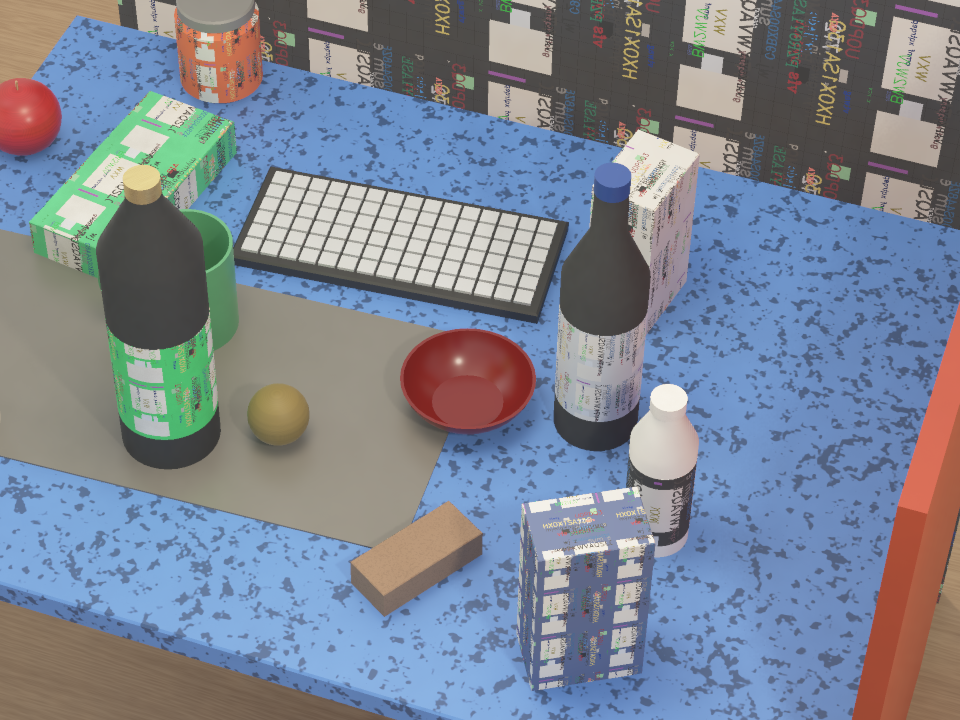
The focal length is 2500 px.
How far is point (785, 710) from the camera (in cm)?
204.1
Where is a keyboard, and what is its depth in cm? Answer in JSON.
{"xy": [401, 244], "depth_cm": 237.6}
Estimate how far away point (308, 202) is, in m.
2.413
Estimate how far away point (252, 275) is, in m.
2.369
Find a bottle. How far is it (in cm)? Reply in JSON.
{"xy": [158, 327], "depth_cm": 207.0}
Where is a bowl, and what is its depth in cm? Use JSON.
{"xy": [468, 380], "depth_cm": 227.4}
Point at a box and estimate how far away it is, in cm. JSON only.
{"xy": [137, 139], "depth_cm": 243.0}
